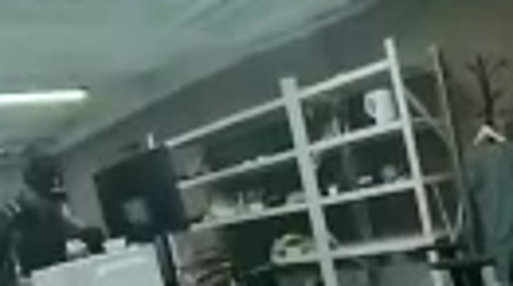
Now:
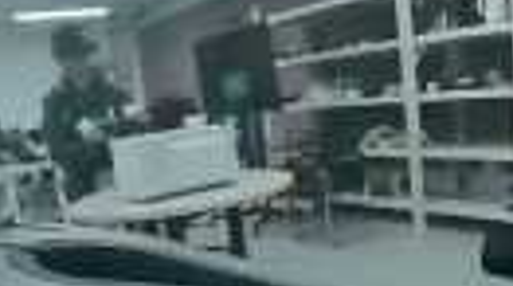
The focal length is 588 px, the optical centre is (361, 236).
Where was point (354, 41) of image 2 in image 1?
[252, 156]
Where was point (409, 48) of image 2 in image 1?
[306, 157]
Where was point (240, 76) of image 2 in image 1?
[141, 202]
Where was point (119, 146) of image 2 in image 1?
[43, 277]
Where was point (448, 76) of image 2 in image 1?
[346, 178]
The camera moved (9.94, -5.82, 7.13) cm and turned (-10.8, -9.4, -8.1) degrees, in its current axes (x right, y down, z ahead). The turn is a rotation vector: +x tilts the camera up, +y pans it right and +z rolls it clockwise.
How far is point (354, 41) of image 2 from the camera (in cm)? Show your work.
Match in image 1: (252, 156)
Lens distortion: too large to triangulate
Estimated depth: about 488.1 cm
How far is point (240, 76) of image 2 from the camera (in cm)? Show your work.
Match in image 1: (141, 202)
Lens distortion: too large to triangulate
Estimated depth: about 454.0 cm
